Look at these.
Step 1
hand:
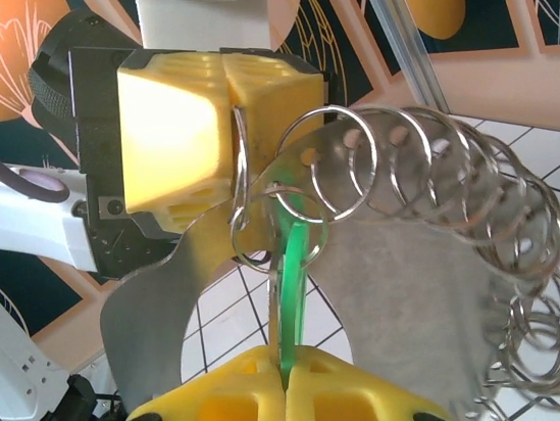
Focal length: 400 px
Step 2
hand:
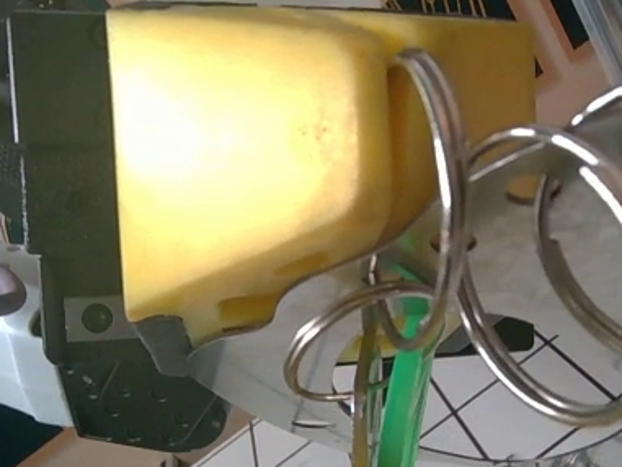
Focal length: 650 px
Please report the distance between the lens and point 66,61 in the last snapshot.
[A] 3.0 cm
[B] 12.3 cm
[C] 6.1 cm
[B] 12.3 cm
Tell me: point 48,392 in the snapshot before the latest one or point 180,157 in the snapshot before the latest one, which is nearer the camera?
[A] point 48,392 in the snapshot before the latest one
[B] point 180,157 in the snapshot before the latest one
[B] point 180,157 in the snapshot before the latest one
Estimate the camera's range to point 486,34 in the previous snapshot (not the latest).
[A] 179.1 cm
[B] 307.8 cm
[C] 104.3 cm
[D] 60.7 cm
[D] 60.7 cm
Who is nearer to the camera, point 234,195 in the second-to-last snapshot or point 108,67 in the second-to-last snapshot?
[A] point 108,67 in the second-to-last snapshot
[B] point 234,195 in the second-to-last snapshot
[B] point 234,195 in the second-to-last snapshot
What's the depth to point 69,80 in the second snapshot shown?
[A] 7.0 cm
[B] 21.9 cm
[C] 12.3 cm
[C] 12.3 cm
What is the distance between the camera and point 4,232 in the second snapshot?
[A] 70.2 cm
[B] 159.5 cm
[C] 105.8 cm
[A] 70.2 cm
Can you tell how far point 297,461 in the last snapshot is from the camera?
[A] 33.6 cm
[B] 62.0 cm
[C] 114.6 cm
[B] 62.0 cm
